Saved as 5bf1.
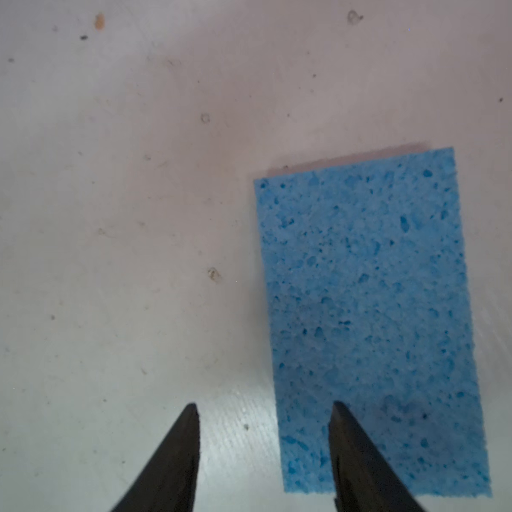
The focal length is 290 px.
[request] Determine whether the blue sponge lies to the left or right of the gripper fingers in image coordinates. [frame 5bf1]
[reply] right
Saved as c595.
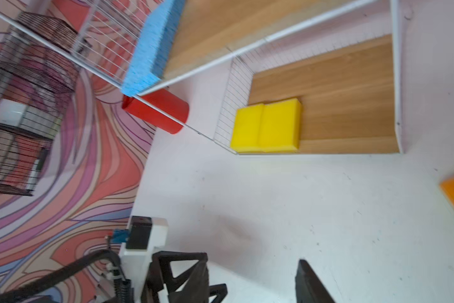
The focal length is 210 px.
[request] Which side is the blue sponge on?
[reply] left
